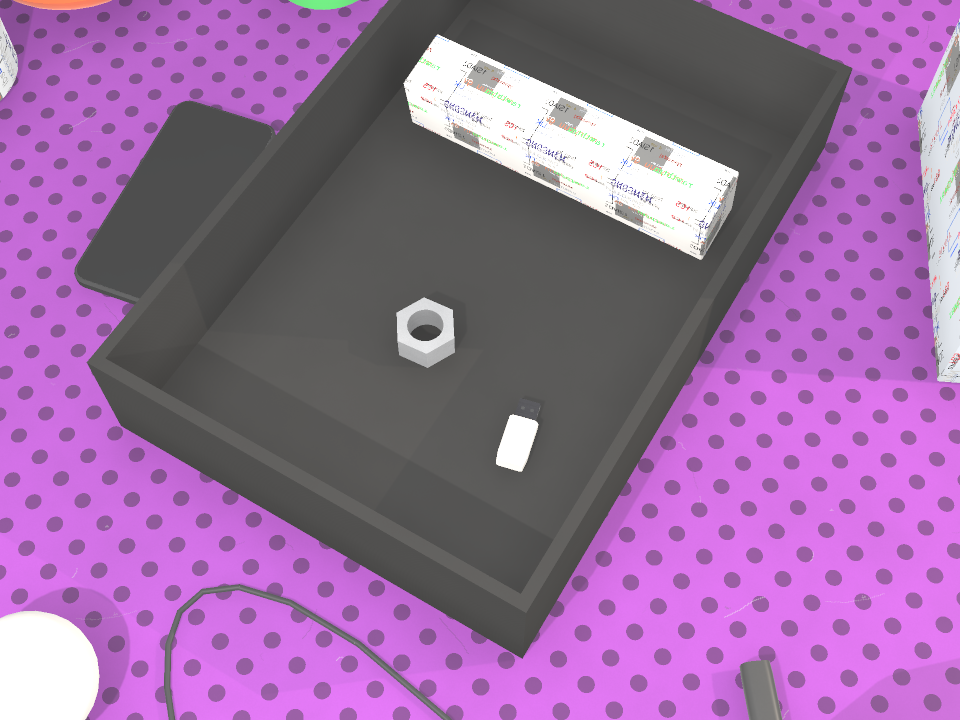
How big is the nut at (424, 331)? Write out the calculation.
Physical span ≈ 4.0 cm
Opposite edges: (423, 298), (427, 367)
Span in the image = sqrt((427 - 423)^2 + (367 - 298)^2) = 69 px
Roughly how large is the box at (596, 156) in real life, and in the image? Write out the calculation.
Physical span ≈ 20.7 cm
Opposite edges: (413, 69), (725, 218)
Span in the image = sqrt((725 - 413)^2 + (218 - 69)^2) = 346 px
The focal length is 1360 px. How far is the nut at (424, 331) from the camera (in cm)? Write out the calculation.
Depth = focal length * physical span / span in the image = 1360 * 4.0 / 69 = 78.8 cm
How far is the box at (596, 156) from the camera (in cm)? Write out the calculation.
Depth = focal length * physical span / span in the image = 1360 * 20.7 / 346 = 81.4 cm
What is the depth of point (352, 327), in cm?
79.0
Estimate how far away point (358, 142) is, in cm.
85.4
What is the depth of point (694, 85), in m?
0.86
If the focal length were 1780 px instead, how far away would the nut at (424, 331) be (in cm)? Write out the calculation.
Depth = focal length * physical span / span in the image = 1780 * 4.0 / 69 = 103.2 cm
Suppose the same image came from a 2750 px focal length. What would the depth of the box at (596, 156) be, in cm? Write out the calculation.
Depth = focal length * physical span / span in the image = 2750 * 20.7 / 346 = 164.5 cm
